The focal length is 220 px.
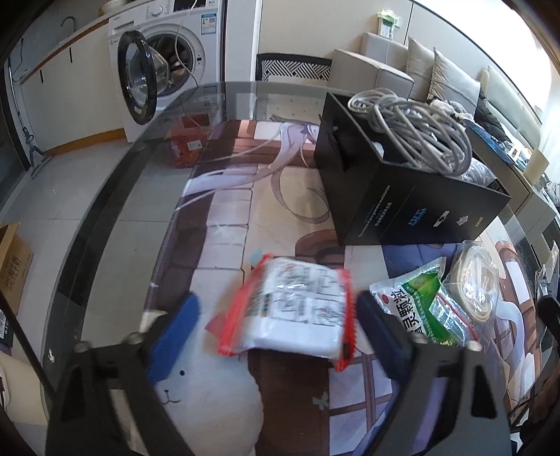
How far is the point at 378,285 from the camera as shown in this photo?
0.407ft

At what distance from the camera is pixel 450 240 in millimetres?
161

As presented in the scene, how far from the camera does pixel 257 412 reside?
0.082m

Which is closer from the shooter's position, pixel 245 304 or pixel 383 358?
pixel 383 358

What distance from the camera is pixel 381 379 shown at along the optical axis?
3.72 inches

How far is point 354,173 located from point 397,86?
2.910 ft

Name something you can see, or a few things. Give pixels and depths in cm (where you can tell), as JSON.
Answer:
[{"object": "green-printed sachet", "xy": [414, 302], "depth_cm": 11.3}, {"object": "open black box", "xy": [414, 211], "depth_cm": 12.6}, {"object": "coiled white tube", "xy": [474, 281]}, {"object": "coiled grey cable", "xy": [410, 129]}, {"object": "washing machine", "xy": [163, 69], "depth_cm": 62.1}, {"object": "cardboard box", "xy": [12, 260]}]

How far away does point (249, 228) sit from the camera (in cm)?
15.6

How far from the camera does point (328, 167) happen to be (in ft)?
0.579

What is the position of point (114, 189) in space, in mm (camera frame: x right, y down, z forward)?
(-175, -42, 178)

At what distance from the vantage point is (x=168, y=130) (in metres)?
0.255

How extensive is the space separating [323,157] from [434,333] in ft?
0.557

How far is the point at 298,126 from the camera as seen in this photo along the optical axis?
0.267 meters

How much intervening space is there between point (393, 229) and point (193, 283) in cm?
14.1

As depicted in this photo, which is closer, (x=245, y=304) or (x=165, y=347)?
(x=165, y=347)

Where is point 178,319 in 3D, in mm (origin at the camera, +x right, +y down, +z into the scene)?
(-45, 40, 83)

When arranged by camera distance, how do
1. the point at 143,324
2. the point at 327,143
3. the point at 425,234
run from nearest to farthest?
the point at 143,324
the point at 425,234
the point at 327,143

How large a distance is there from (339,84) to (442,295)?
1.360 metres
